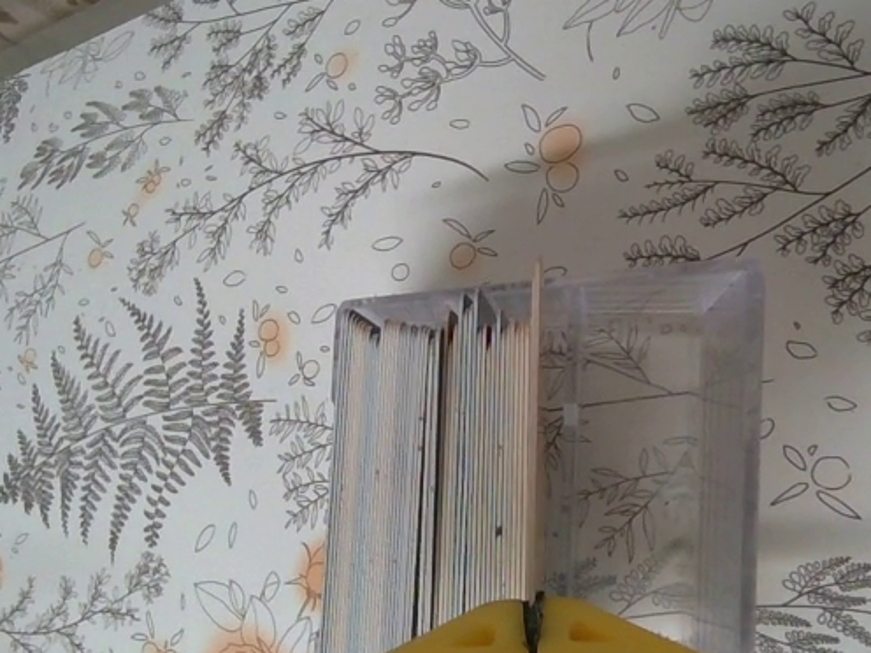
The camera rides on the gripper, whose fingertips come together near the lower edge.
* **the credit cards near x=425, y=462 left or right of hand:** left
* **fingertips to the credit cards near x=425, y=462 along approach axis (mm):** 42
